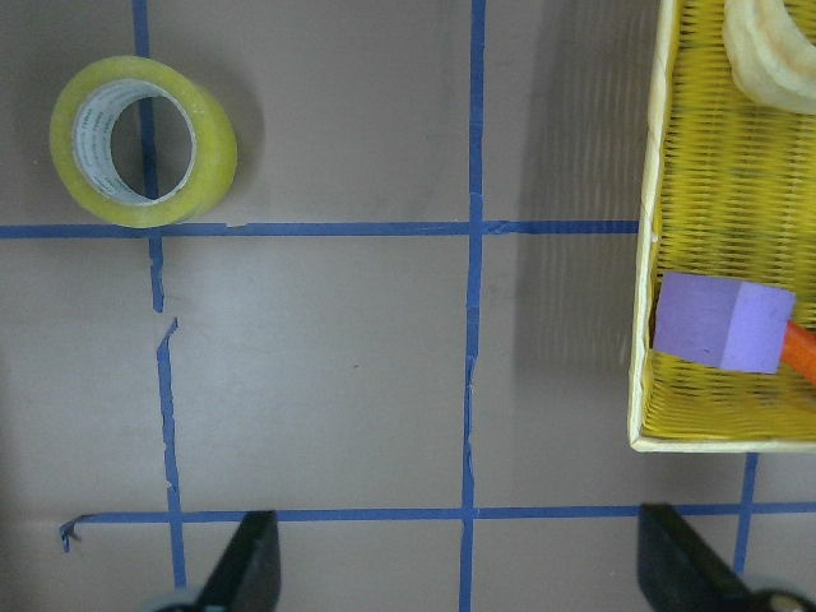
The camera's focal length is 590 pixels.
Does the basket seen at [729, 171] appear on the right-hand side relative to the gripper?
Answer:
Yep
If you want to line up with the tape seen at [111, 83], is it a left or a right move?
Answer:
Left
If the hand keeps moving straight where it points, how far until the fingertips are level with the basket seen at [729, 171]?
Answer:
29.5 cm
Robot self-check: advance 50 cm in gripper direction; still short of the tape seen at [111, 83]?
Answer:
Nope
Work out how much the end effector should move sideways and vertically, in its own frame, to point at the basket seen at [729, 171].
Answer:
Right by 22.2 cm, then up by 12.9 cm
